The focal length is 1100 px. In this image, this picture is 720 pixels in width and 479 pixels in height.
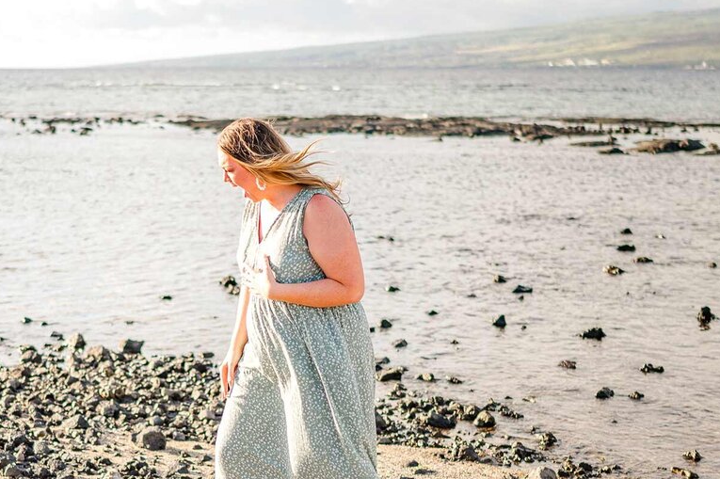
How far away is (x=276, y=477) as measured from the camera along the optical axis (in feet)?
20.1

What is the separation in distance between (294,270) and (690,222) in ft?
73.3

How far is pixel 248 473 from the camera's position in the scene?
20.2 feet

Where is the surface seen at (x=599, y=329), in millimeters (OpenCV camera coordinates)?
(3116, 1190, 15037)

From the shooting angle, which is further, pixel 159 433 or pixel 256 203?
pixel 159 433

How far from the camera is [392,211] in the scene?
2854cm

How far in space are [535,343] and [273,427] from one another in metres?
8.80

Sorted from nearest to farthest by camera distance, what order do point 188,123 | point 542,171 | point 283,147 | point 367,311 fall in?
point 283,147 → point 367,311 → point 542,171 → point 188,123

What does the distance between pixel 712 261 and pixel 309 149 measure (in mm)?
16714

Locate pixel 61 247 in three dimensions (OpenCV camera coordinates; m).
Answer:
(-5.98, 0.15, 21.53)

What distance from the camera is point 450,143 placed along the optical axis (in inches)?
2120

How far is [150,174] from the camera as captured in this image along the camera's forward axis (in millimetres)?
38129

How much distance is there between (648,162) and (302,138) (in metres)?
20.7

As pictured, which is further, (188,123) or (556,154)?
(188,123)

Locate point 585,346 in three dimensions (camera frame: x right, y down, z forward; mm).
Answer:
(2819, 1355, 14387)

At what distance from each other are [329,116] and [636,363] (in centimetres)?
6246

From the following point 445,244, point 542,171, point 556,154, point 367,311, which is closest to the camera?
point 367,311

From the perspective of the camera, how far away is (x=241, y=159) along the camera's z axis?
5821 millimetres

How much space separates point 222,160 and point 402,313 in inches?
408

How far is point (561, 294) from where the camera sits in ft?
58.6

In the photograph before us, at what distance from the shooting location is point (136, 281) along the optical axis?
710 inches

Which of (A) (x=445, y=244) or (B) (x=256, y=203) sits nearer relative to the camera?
(B) (x=256, y=203)

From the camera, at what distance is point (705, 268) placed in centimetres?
2032
